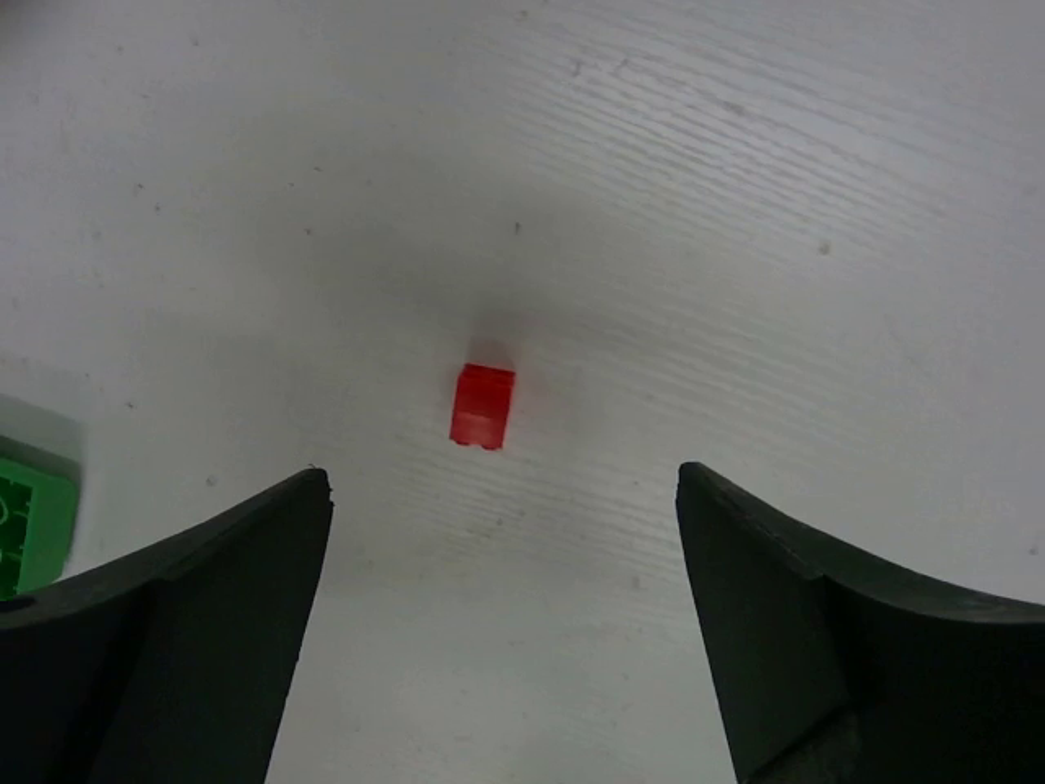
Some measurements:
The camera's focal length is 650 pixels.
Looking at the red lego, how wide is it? 1.6 cm.
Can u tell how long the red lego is 2.3 cm.
